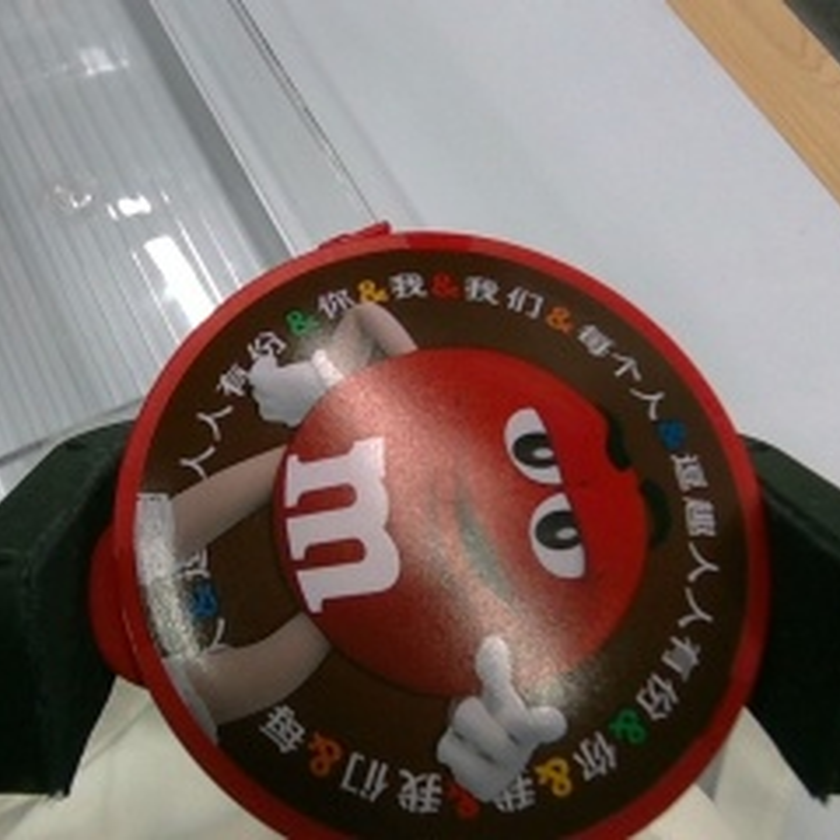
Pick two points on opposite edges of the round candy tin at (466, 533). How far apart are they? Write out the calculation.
Actual span ≈ 6.8 cm
Endpoints: (110, 533), (761, 533)
Span in pixels = 761 - 110 = 651 px
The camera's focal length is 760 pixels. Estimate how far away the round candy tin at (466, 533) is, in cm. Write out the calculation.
Depth = focal length * actual span / span in pixels = 760 * 6.8 / 651 = 7.9 cm
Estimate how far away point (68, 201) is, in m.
0.315
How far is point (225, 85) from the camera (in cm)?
34.6
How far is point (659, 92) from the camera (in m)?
0.377
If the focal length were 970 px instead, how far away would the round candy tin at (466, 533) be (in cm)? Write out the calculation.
Depth = focal length * actual span / span in pixels = 970 * 6.8 / 651 = 10.1 cm
